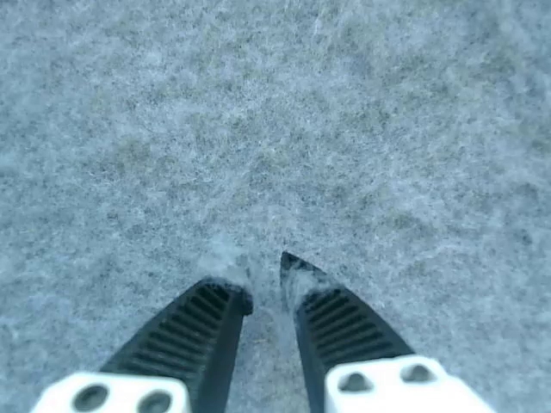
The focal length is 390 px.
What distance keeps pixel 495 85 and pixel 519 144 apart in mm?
21

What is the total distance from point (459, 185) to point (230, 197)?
3.08 inches

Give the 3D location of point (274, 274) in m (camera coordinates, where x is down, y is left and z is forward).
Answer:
(0.024, 0.000, 0.134)

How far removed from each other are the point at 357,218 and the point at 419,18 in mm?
74

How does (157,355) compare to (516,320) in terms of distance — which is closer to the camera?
(157,355)

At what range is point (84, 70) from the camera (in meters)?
0.148

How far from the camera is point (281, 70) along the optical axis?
5.52 inches

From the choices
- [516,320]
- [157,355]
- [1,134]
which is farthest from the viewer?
[1,134]

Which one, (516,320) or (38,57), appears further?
(38,57)

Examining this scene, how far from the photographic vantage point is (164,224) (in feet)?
0.458

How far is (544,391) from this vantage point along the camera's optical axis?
0.124 metres

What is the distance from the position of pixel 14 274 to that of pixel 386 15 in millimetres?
165

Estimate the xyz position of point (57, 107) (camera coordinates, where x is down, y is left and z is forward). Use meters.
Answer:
(-0.037, 0.082, 0.148)

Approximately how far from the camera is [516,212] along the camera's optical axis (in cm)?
12.9

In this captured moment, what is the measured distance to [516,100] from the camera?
0.132m

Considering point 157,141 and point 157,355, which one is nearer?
point 157,355

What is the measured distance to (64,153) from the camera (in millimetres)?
146

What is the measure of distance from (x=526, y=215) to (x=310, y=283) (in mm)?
77

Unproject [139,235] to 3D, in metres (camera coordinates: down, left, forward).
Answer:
(0.011, 0.049, 0.140)

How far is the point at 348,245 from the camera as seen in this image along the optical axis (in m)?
0.133

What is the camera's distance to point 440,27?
13.6cm

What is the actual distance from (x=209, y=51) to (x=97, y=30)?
45 millimetres

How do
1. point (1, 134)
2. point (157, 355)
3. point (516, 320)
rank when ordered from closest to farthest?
point (157, 355)
point (516, 320)
point (1, 134)
